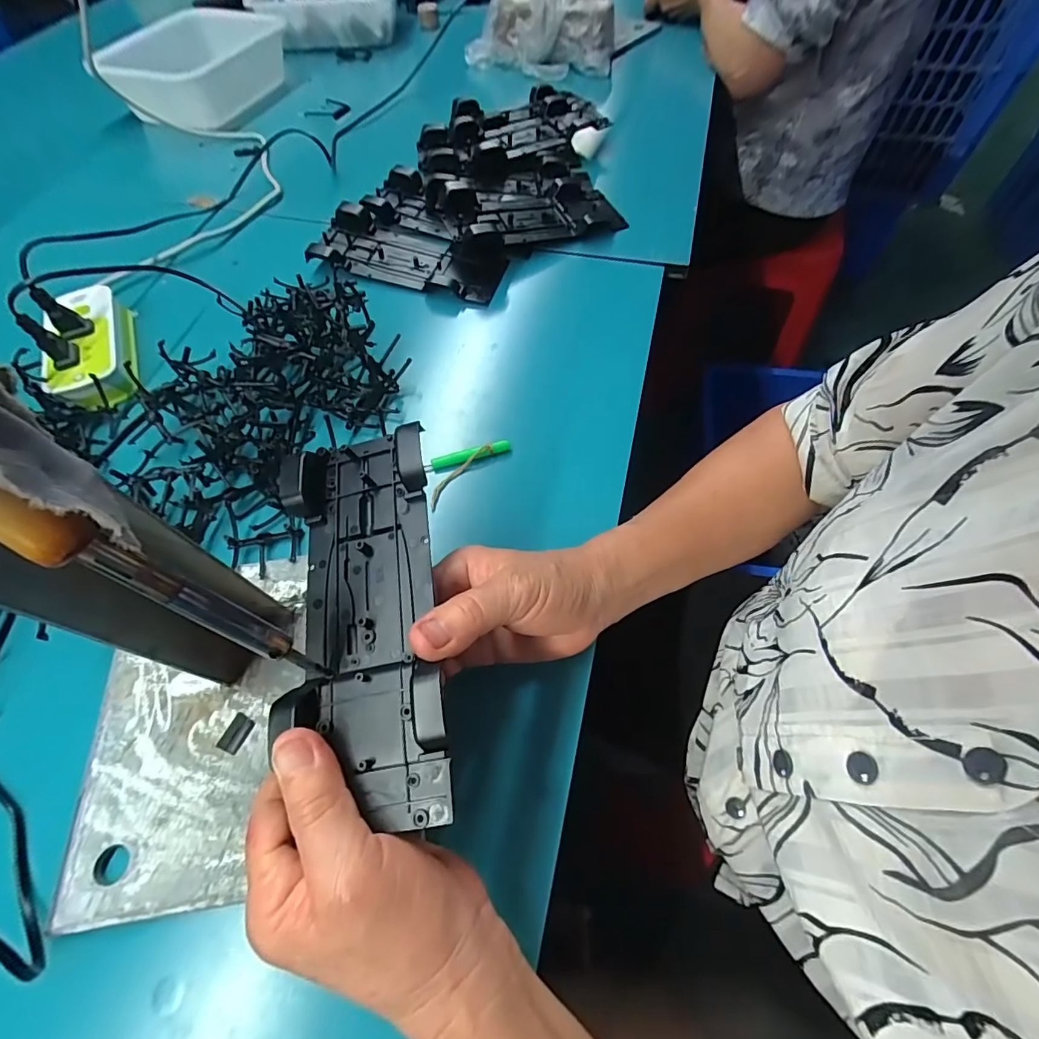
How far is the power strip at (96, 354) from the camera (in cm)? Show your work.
Endpoints: (95, 284), (95, 408)
True size ≈ 11.2 cm
Size in the image = 408 - 284 = 124 px
Focal length ≈ 480 px
Distance from the camera = focal length × true size / size in the image = 480 × 11.2 / 124 = 43.4 cm
